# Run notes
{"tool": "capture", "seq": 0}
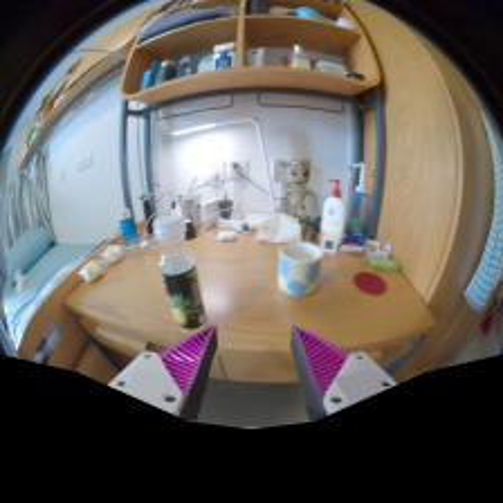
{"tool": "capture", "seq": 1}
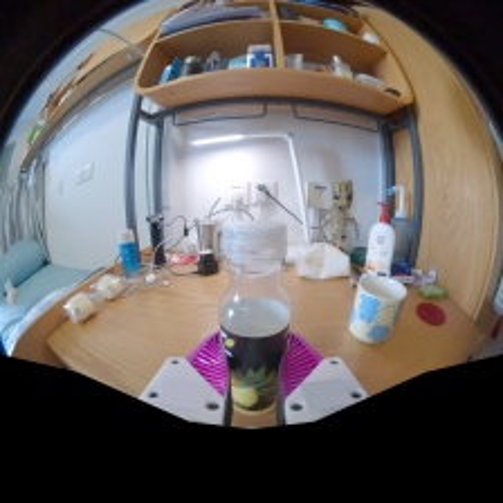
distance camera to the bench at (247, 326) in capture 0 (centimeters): 30.3
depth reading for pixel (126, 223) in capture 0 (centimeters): 55.2
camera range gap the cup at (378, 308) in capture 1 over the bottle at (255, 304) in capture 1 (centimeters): 11.3
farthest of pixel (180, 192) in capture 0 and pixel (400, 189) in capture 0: pixel (180, 192) in capture 0
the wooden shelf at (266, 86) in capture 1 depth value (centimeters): 38.8
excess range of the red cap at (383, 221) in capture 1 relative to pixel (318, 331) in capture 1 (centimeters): 14.0
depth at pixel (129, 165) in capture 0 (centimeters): 73.2
